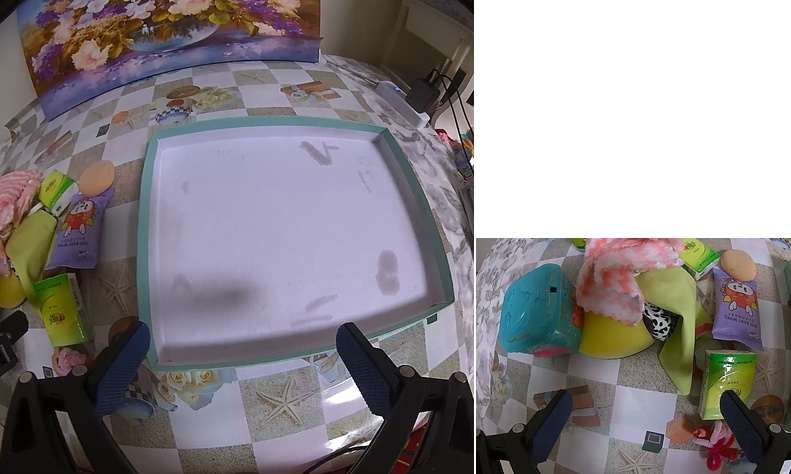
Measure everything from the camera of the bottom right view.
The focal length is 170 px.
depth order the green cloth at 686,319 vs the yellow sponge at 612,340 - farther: yellow sponge
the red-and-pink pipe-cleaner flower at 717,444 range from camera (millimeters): 136
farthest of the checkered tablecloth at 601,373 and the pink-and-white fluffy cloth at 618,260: checkered tablecloth
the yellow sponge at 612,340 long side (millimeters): 73
